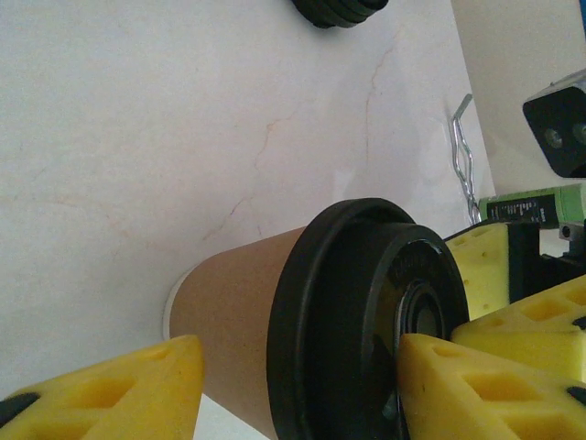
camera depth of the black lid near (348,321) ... 0.082 m
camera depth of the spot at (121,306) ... 0.146 m
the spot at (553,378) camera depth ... 0.067 m
